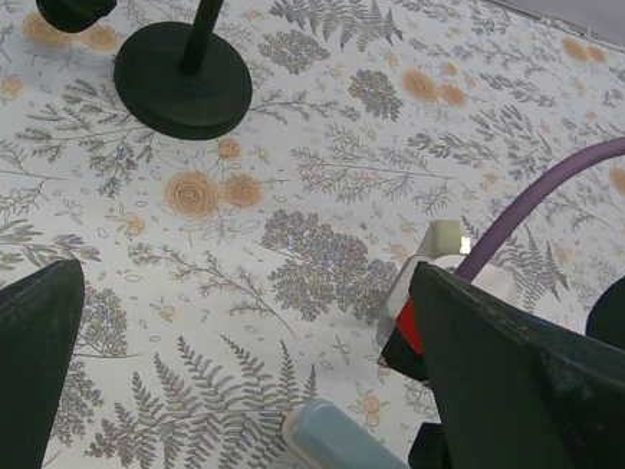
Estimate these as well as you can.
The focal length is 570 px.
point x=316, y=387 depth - 15.5 inches
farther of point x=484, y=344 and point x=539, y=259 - point x=539, y=259
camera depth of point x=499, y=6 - 28.4 inches
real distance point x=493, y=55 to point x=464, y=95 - 3.8 inches
